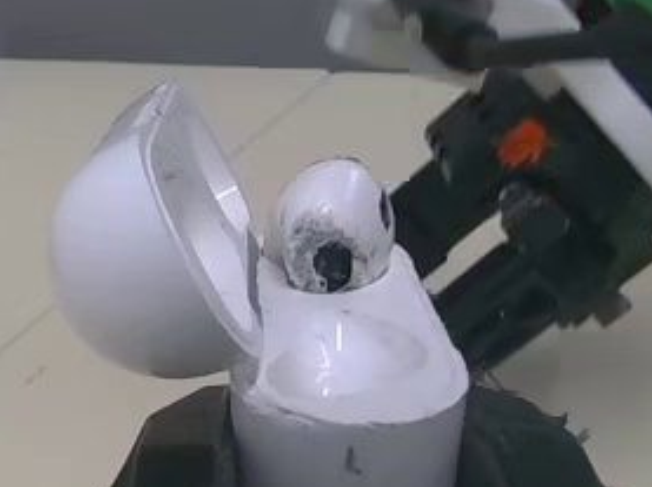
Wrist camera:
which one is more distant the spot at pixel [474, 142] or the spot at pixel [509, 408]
the spot at pixel [474, 142]

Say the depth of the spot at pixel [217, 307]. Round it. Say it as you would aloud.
eight centimetres

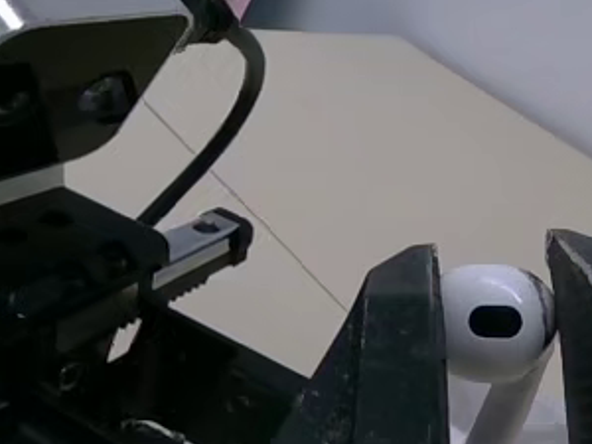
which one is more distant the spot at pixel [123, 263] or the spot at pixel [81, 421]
the spot at pixel [123, 263]

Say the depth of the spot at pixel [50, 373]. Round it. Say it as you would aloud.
fourteen centimetres

